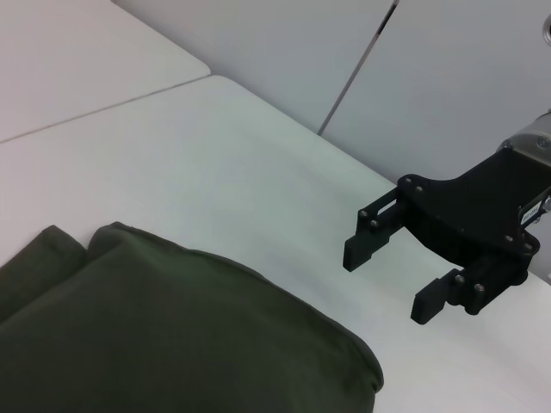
Prompt: Please tell me the depth of the shirt located at (156, 336) as seen from the camera.
a: 8.5 cm b: 16.0 cm c: 29.8 cm
Response: c

Prompt: Would you say the surface at (335, 46) or the surface at (105, 307) is farther from the camera?
a: the surface at (335, 46) b: the surface at (105, 307)
Response: a

Prompt: Please report the distance between the lens and the surface at (526, 322).
a: 60.8 cm b: 15.3 cm c: 7.6 cm d: 30.5 cm
Response: a

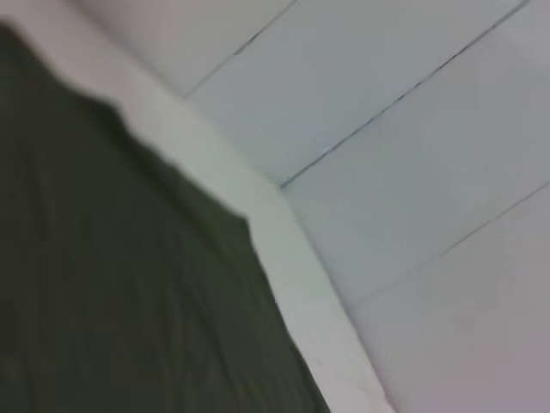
Prompt: Please tell me the depth of the tiled floor located at (412, 129) as seen from the camera.
a: 443.6 cm b: 227.5 cm c: 116.7 cm
Response: c

Prompt: Would you say the surface at (454, 23) or the shirt located at (104, 283) is farther from the camera?
a: the shirt located at (104, 283) b: the surface at (454, 23)
Response: b

Prompt: Please report the distance between the lens and the surface at (533, 363).
a: 84.2 cm b: 130.8 cm
Response: a

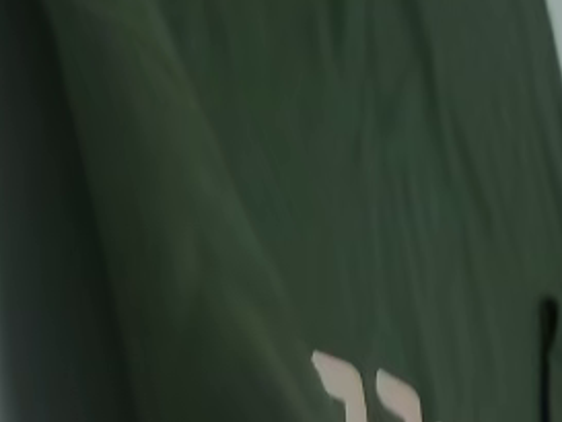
Prompt: Please tell me the depth of the shirt located at (367, 126) as seen from the camera.
a: 29.6 cm b: 43.9 cm c: 65.1 cm
Response: b

Prompt: Would you say the surface at (538, 260) or the surface at (258, 21) is farther from the camera?
a: the surface at (538, 260) b: the surface at (258, 21)
Response: a

Prompt: Please report the distance between the lens and the surface at (46, 52).
a: 14.7 cm b: 7.6 cm c: 28.1 cm d: 54.0 cm
Response: c

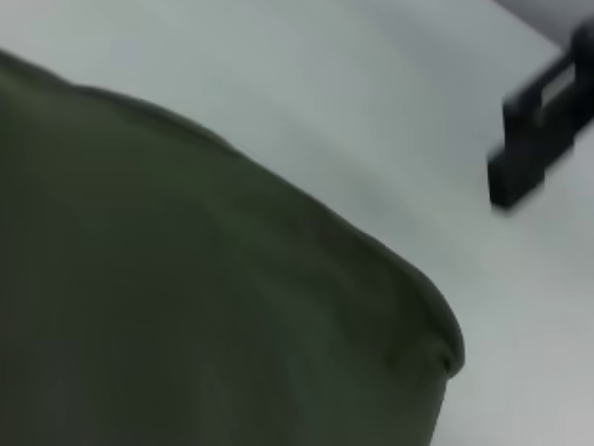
Prompt: Please tell me the depth of the surface at (304, 390) as seen from the camera.
a: 21.0 cm b: 12.9 cm c: 7.9 cm d: 34.3 cm
Response: d

Prompt: Would you say the surface at (471, 342) or the surface at (4, 407) is farther from the camera?
a: the surface at (4, 407) b: the surface at (471, 342)
Response: b

Prompt: Please report the distance between the lens and the surface at (492, 253).
a: 181.5 cm b: 99.6 cm c: 54.6 cm d: 30.0 cm
Response: c

